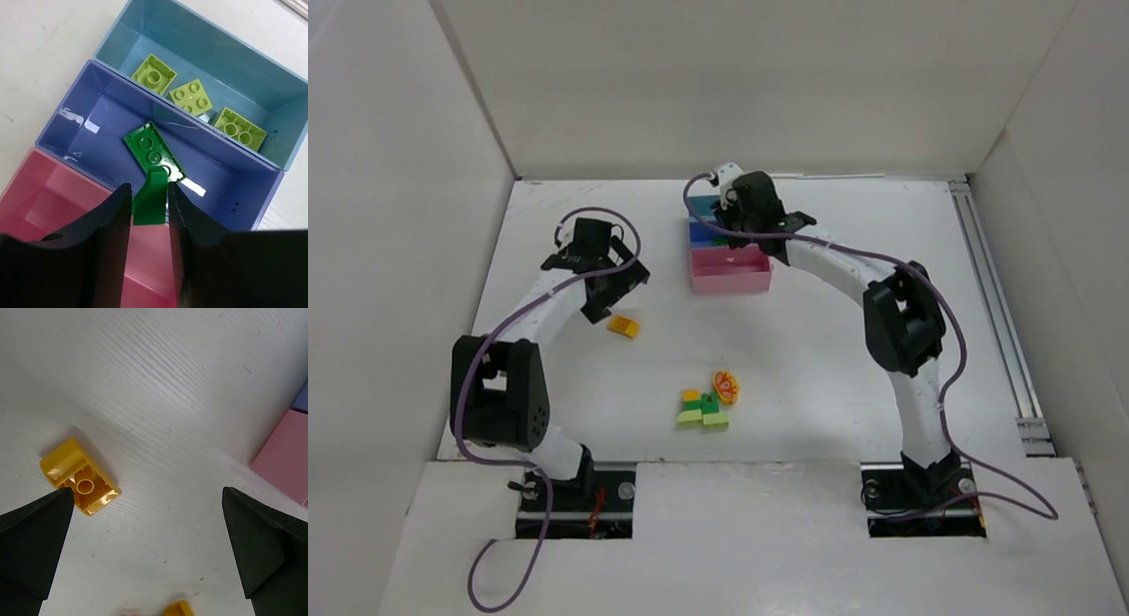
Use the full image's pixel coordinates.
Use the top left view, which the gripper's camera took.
| depth at the flat dark green lego at (152, 150) | 24.1 cm. |
| which farther pixel (304, 287) vs the pink tray at (22, 192) | The pink tray at (22, 192). |
| the blue tray at (87, 103) distance from viewpoint | 22.6 cm. |
| Distance (the blue tray at (87, 103), the teal tray at (144, 29)) | 9.5 cm. |
| Euclidean pixel (217, 148)–the flat dark green lego at (152, 150) | 6.1 cm. |
